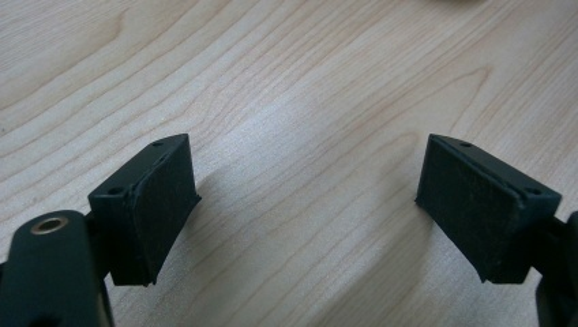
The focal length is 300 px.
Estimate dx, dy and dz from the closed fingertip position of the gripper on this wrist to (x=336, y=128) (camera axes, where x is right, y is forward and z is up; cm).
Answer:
(1.4, 0.8, 0.9)

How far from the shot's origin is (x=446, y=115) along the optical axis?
120mm

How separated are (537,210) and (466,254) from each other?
22 millimetres

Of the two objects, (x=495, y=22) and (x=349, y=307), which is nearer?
(x=349, y=307)

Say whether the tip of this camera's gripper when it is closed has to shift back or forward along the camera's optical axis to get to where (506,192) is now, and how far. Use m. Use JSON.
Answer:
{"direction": "back", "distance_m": 0.043}

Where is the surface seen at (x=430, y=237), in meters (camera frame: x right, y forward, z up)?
(0.048, 0.100, -0.025)

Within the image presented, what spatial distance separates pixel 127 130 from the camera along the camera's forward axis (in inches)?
4.51

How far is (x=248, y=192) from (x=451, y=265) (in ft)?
0.24

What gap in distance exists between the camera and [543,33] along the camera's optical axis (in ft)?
0.45

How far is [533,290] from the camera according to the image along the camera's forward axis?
0.09 m

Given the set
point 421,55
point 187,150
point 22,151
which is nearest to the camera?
point 187,150

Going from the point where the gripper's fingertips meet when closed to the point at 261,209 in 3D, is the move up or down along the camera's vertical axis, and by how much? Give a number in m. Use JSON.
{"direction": "down", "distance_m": 0.021}

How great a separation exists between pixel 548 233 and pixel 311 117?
8.0 cm

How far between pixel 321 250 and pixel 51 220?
0.07 meters

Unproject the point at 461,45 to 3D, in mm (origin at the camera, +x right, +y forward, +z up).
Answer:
(79, 134, 54)

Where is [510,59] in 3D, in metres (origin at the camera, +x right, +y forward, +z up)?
(0.099, 0.131, 0.047)

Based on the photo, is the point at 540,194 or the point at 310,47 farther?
the point at 310,47

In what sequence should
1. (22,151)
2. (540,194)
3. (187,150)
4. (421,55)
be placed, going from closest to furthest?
(540,194)
(187,150)
(22,151)
(421,55)

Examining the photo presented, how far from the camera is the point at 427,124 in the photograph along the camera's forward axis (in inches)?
4.63

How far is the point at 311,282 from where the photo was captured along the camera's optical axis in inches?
3.71

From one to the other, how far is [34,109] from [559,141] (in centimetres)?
20.9

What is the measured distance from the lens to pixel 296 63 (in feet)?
0.42

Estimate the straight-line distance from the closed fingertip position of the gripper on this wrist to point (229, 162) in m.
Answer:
0.03

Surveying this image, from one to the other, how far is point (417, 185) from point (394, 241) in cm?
2.3

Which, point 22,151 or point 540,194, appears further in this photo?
point 22,151

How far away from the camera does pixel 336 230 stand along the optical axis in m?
0.10

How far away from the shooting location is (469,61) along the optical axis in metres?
0.13
